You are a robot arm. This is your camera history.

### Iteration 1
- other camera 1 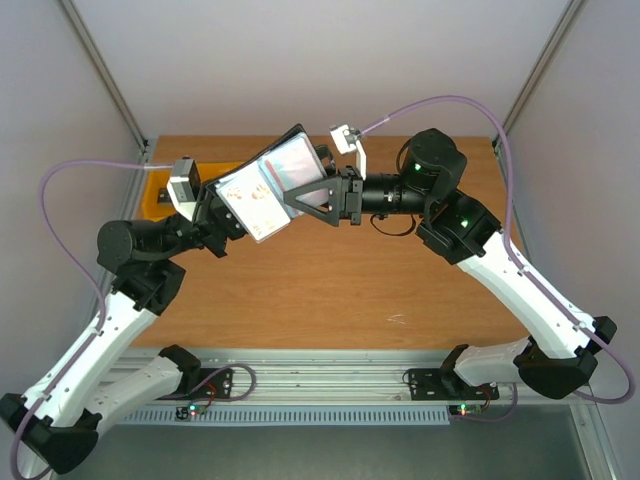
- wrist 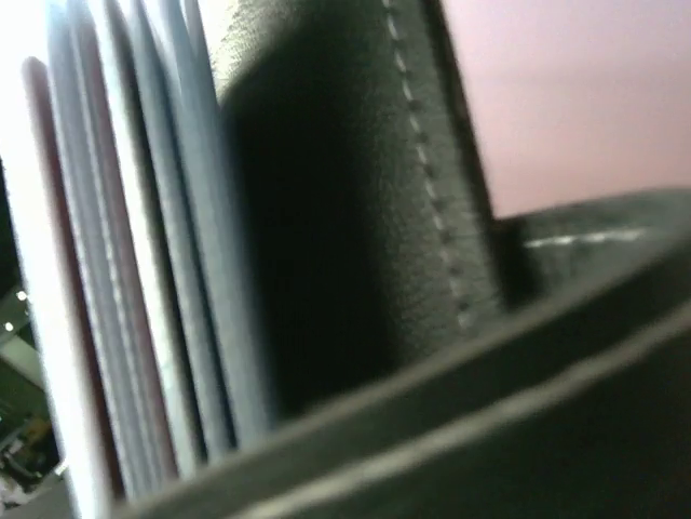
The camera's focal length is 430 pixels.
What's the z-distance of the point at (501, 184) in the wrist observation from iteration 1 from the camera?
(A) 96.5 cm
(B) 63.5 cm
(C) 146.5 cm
B

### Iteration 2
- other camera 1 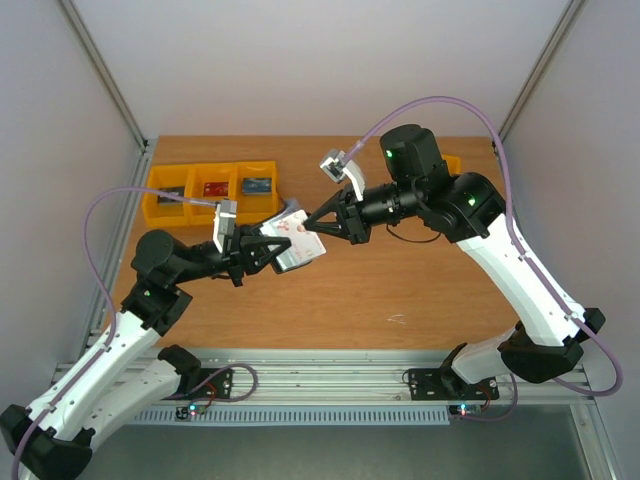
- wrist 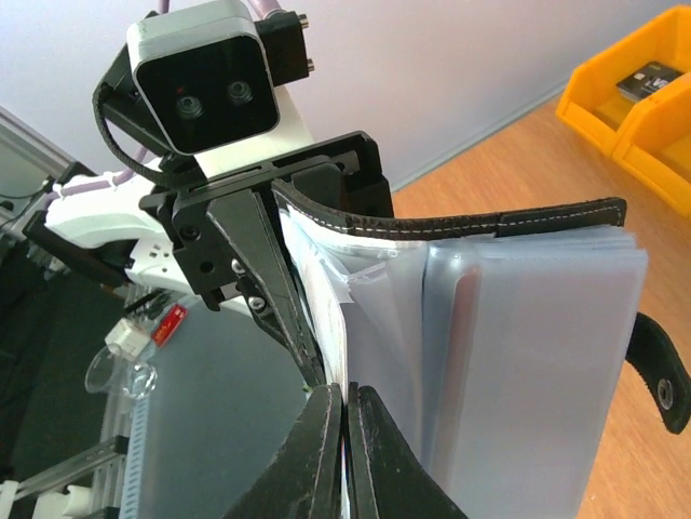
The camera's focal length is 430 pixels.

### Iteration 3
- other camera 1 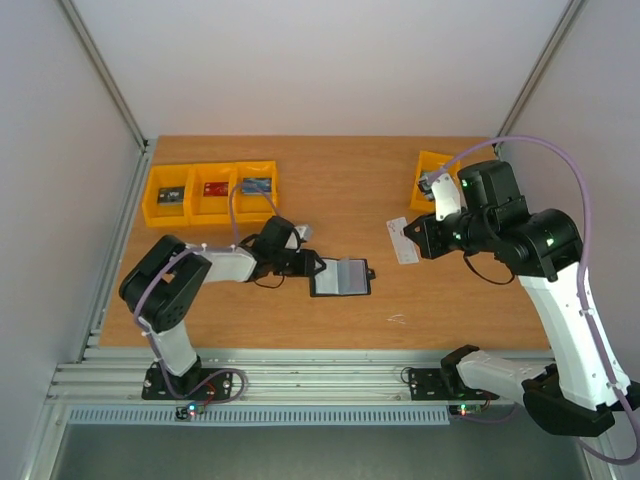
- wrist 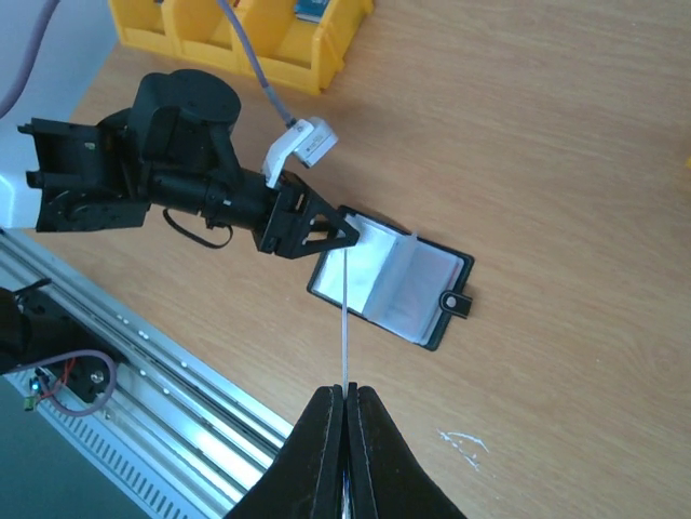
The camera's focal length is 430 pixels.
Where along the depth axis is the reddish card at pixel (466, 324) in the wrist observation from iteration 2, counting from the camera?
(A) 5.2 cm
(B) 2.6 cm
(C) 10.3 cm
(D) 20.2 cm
C
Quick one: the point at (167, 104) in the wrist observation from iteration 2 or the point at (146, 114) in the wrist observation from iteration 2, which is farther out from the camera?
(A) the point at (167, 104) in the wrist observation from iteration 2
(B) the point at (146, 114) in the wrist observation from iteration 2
B
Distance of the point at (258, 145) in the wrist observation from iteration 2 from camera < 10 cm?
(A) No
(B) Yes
A
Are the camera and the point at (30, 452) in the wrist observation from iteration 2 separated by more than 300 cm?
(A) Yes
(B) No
B
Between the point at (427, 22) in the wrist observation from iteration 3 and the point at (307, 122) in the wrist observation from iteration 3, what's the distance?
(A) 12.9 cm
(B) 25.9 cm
B
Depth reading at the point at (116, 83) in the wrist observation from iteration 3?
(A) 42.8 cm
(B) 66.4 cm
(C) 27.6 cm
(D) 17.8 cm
B
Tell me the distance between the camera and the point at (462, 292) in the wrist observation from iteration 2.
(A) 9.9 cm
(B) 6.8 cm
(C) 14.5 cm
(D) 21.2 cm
A
